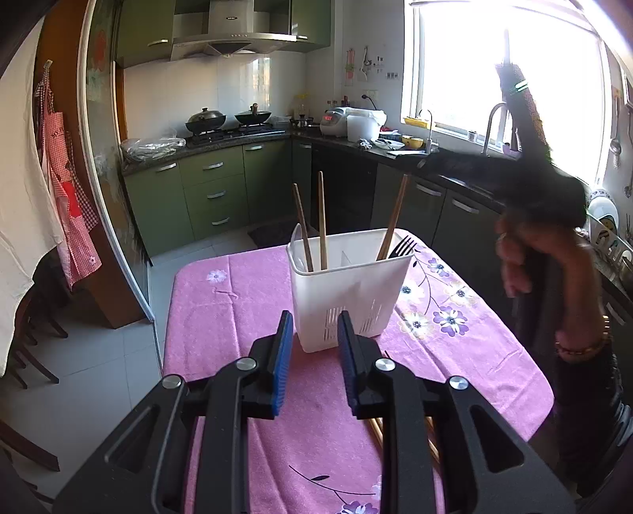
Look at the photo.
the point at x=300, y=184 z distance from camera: 1849 mm
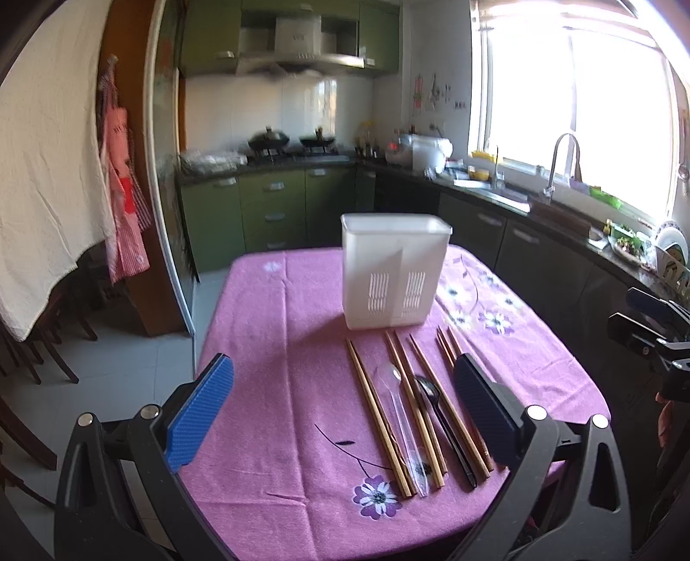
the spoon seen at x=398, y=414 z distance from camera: 272 mm
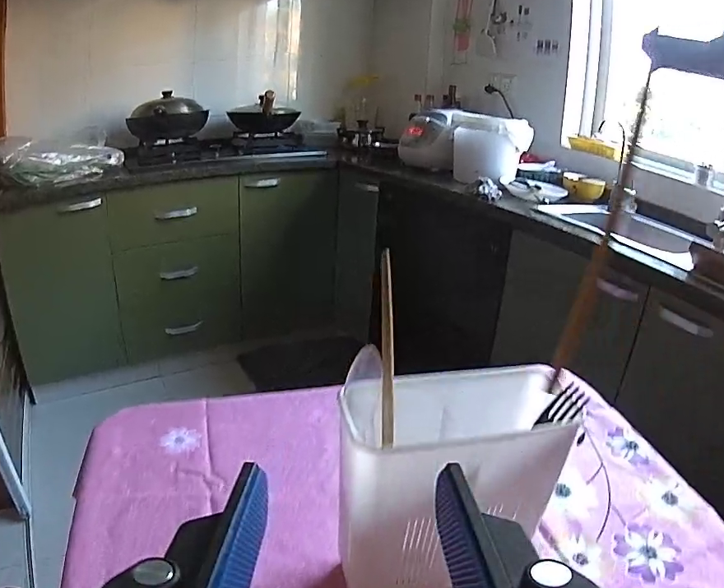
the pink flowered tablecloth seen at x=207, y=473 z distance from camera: 428 mm
